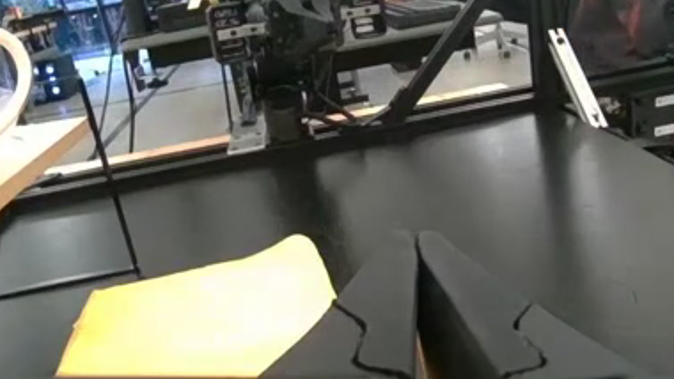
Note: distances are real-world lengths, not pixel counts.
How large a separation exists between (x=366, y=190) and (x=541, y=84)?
0.316 m

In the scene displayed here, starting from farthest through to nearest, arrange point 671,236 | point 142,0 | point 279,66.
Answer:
point 142,0
point 279,66
point 671,236

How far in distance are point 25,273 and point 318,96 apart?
0.421 meters

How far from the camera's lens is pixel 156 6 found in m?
1.215

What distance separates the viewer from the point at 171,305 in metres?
0.450

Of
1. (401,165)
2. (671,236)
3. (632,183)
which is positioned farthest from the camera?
(401,165)

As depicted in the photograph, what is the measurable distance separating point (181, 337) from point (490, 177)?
0.330m

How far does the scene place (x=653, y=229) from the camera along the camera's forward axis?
432 mm

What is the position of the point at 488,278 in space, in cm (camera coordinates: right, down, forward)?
(2.2, 1.3, 8.3)

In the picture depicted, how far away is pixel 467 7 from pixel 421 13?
1.631 feet

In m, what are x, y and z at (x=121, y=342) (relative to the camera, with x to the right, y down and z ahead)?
(-0.151, 0.107, 0.415)

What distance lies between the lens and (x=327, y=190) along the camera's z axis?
24.30 inches

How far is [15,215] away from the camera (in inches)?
28.15

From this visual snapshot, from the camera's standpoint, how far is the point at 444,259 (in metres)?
0.091

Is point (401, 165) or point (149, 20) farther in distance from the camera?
point (149, 20)

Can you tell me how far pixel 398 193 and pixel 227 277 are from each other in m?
0.196

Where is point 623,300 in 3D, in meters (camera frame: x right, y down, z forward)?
(0.185, 0.071, 0.364)

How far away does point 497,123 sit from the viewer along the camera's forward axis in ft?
2.386

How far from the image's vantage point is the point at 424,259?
9.2 cm

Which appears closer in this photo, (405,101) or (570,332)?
(570,332)

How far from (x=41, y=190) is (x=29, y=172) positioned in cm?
40.9

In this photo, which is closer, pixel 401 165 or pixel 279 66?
pixel 401 165

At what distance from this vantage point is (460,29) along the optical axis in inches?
28.65
